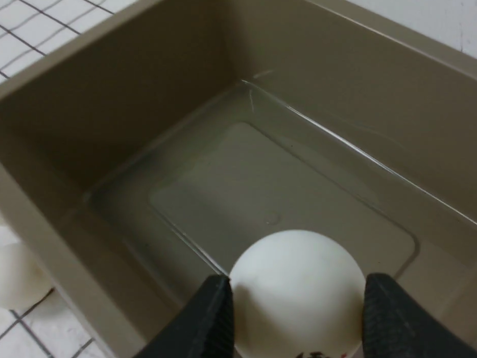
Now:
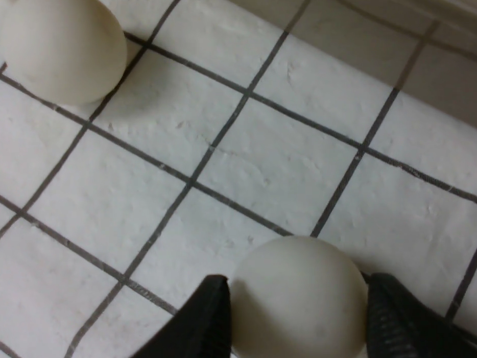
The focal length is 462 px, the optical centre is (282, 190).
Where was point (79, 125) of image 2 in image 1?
[15, 319]
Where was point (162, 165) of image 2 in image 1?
[50, 355]
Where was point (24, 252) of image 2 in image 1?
out of view
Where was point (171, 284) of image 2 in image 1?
out of view
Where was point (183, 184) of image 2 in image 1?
out of view
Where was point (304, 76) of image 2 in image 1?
hidden
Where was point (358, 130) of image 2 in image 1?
hidden
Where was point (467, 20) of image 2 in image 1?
hidden
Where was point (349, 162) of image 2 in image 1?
out of view
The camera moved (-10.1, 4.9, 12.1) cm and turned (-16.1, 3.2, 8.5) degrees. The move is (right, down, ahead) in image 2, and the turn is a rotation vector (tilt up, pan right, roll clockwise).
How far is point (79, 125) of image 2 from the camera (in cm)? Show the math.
Same point in image 1: (15, 319)
Lens distortion: small
Corrected for the turn = (15, 319) rotated by (16.1, -3.2, -8.5) degrees = (6, 227)
Parallax in y = 227 - 125 = 102 px
Pixels from centre = 227 - 190 = 37 px
Depth = (focal length * move down - pixels from centre * move ahead) / parallax = (462 * 4.9 - 37 * 12.1) / 102 = (2263.8 - 447.7) / 102 = 1816.1 / 102 = 17.8 cm
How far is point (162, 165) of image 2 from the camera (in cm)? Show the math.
Same point in image 1: (50, 355)
Lens distortion: small
Corrected for the turn = (50, 355) rotated by (16.1, -3.2, -8.5) degrees = (51, 254)
Parallax in x = 51 - 162 = -111 px
Pixels from centre = 51 - 282 = -231 px
Depth = (focal length * move right - pixels from centre * move ahead) / parallax = (462 * (-10.1) - (-231) * 12.1) / (-111) = (-4666.2 - (-2795.1)) / (-111) = -1871.1 / (-111) = 16.9 cm
